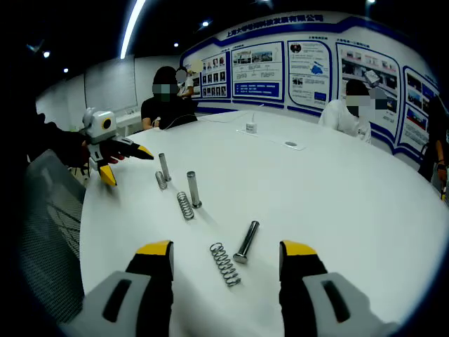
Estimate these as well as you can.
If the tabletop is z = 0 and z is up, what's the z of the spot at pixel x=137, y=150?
6 cm

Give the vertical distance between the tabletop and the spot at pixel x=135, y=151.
5 cm

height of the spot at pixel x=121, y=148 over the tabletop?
7 cm

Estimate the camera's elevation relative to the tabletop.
16 cm

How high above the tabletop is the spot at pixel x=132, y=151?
5 cm

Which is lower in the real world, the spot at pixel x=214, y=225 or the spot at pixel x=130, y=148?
The spot at pixel x=214, y=225

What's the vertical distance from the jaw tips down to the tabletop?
4 cm

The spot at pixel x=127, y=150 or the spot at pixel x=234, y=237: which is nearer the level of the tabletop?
The spot at pixel x=234, y=237

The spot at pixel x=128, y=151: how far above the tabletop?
6 cm

